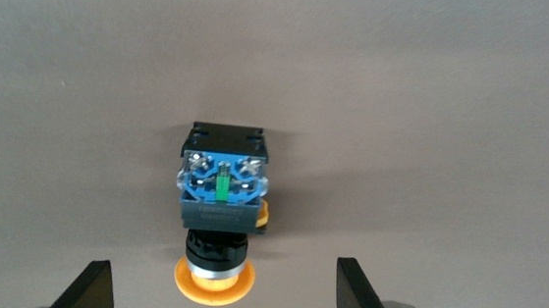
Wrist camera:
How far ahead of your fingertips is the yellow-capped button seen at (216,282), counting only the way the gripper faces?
Projected onto the approach axis, the distance from the fingertips to the yellow-capped button seen at (216,282) comes to 1.0cm.
